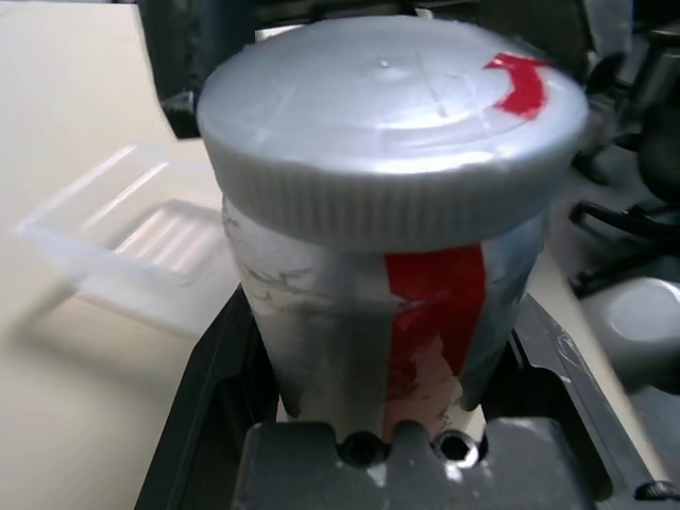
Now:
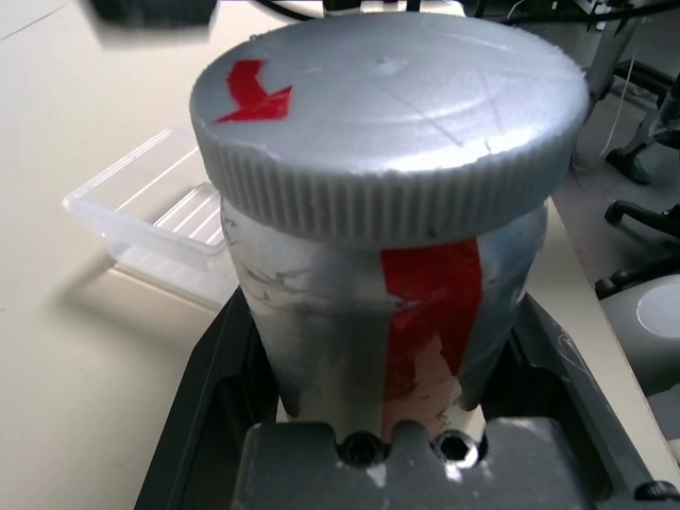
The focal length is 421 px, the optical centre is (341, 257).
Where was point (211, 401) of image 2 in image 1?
on the gripper
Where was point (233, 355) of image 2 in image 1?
on the gripper
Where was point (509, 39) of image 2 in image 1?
moved
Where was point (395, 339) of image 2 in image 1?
on the gripper
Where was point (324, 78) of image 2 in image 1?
moved
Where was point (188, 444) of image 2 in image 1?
on the gripper
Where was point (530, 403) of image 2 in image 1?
on the gripper
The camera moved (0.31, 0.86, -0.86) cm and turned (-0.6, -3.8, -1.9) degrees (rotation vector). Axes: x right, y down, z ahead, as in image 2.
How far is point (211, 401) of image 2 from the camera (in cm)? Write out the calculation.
In image 1: it moves with the camera, so can't triangulate
Estimated depth ≈ 7.5 cm
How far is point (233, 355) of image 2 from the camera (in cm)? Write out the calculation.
In image 1: it moves with the camera, so can't triangulate
Estimated depth ≈ 8.3 cm
